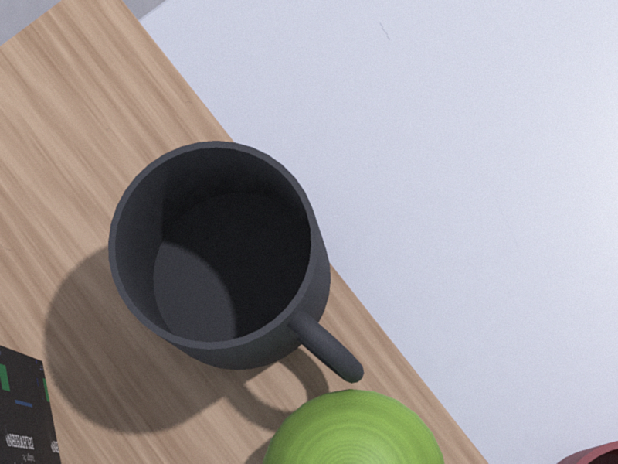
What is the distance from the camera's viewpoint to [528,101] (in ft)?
2.25

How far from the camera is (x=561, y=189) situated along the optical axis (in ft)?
2.22

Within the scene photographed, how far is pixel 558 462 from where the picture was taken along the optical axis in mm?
646

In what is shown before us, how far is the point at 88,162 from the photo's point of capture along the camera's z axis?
27.36 inches

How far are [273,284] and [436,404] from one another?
97 millimetres

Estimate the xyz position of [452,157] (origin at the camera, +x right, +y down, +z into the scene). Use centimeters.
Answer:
(7.1, -3.7, 68.3)

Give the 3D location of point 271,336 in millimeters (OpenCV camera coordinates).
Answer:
(-16, 44, 591)

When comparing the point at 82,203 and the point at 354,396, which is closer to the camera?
the point at 354,396

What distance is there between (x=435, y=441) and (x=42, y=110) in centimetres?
26.2

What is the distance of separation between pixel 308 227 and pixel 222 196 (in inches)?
1.80

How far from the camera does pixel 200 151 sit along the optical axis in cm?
59.9

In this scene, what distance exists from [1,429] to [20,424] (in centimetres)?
3.1

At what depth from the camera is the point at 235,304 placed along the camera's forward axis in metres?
0.67

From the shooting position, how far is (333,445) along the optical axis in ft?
1.92

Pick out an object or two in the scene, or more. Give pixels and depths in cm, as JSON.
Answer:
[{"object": "mug", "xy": [225, 259], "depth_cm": 67.6}]

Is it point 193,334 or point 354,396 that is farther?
point 193,334

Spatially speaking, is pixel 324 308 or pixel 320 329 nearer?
pixel 320 329

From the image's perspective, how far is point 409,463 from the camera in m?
0.59
